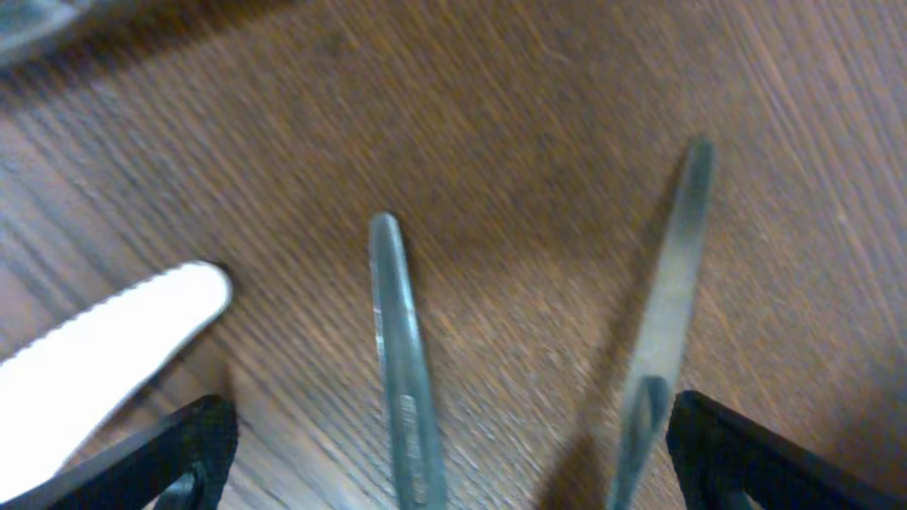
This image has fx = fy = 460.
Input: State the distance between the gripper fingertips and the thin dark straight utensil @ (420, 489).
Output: 0.03 m
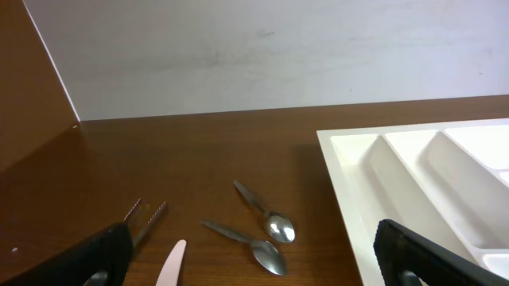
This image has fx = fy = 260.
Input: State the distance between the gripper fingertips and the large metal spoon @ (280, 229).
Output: 0.21 m
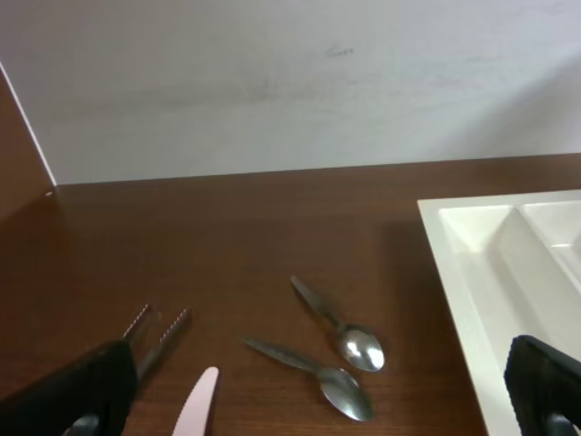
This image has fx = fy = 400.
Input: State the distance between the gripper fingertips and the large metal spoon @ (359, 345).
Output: 0.21 m
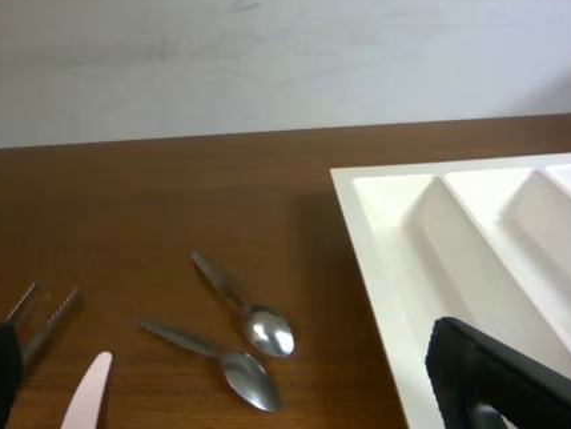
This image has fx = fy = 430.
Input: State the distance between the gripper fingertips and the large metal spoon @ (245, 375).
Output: 0.20 m
